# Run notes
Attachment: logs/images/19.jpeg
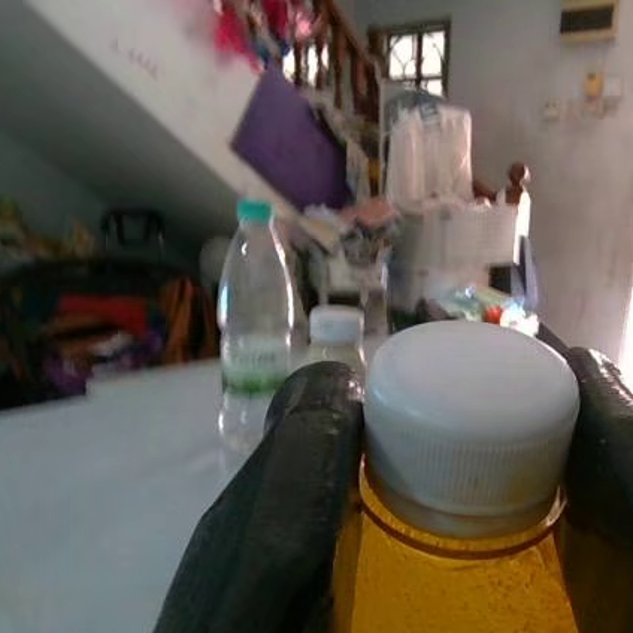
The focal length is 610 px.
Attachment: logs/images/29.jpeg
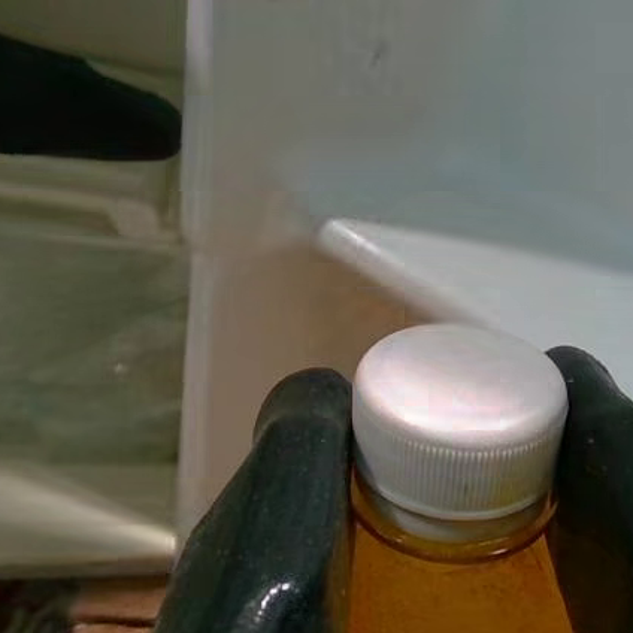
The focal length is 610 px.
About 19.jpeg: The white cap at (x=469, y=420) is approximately 2.6 centimetres in width.
